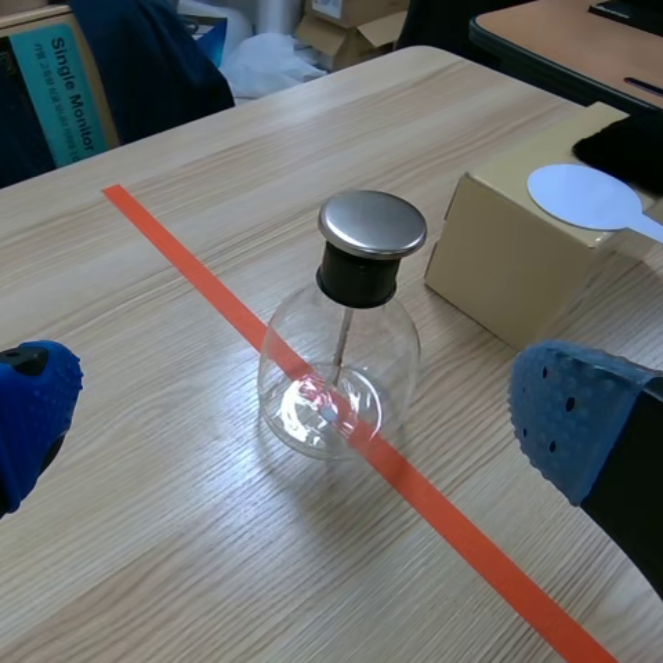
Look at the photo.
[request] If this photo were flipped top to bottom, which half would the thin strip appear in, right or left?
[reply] right
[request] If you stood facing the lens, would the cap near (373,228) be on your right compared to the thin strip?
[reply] yes
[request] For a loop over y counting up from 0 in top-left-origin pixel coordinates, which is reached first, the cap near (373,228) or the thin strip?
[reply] the cap
